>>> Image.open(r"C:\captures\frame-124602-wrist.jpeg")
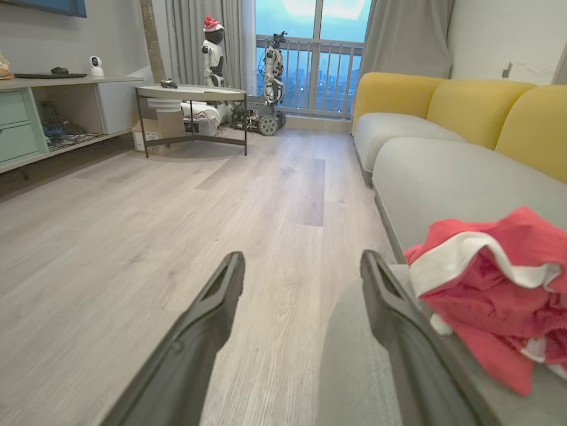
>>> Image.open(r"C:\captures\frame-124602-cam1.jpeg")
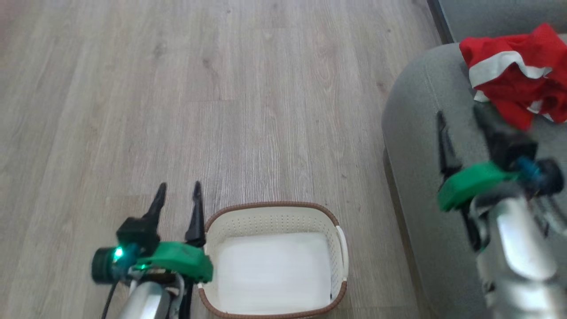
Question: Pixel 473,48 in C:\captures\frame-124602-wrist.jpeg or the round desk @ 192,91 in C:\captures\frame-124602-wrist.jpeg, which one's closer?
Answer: The round desk @ 192,91 in C:\captures\frame-124602-wrist.jpeg

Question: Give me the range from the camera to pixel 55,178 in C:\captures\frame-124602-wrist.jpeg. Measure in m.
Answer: Approximately 1.77 meters

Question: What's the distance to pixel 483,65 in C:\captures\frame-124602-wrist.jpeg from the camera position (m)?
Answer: Approximately 2.28 meters

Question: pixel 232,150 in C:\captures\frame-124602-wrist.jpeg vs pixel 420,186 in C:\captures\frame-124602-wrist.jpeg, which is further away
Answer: Pixel 232,150 in C:\captures\frame-124602-wrist.jpeg

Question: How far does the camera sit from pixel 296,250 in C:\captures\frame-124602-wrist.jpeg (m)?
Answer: Approximately 1.16 meters

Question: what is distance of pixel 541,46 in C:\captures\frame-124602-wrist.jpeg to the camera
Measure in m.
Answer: Approximately 1.62 meters

